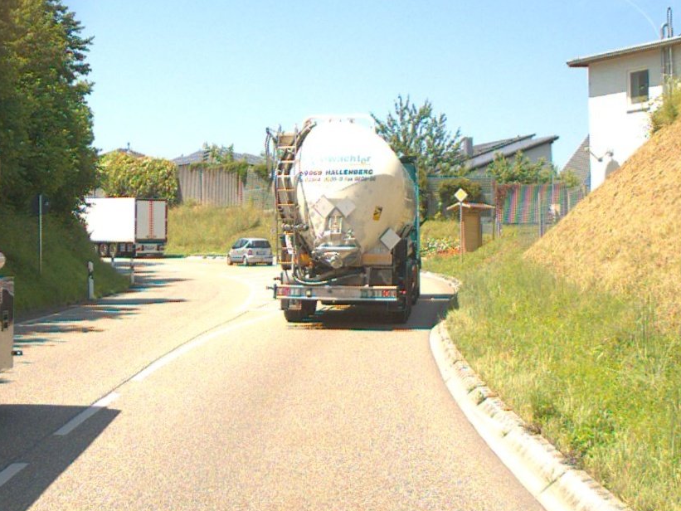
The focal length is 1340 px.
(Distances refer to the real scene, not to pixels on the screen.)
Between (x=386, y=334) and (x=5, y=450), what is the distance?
1449 centimetres

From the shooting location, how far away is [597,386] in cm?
1182

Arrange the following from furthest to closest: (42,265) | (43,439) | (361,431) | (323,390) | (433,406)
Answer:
(42,265) → (323,390) → (433,406) → (361,431) → (43,439)

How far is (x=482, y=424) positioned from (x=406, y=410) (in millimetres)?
1352

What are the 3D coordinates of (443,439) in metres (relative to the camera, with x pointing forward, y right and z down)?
(10.80, 0.81, 1.40)

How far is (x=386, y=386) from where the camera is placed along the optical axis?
14.8 metres

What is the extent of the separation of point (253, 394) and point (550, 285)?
10008 millimetres

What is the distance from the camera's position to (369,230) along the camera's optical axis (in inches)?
981

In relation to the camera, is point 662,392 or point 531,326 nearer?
point 662,392

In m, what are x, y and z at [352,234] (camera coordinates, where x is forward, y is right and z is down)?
(24.67, 0.21, -0.37)

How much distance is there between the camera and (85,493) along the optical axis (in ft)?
26.8

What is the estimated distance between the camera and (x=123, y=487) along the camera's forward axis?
838cm

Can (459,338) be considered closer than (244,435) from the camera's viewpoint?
No

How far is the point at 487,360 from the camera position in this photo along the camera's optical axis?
14.8m

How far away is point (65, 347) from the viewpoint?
777 inches

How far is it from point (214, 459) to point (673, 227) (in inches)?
451

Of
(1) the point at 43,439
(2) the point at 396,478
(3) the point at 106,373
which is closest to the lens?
(2) the point at 396,478

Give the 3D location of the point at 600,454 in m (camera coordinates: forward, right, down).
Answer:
(8.23, 1.55, 1.14)

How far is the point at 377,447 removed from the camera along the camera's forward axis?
1040cm

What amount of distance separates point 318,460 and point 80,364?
8056 mm

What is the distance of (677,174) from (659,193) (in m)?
0.46

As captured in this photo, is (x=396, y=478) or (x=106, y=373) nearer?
(x=396, y=478)

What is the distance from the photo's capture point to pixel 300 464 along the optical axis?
30.7 ft
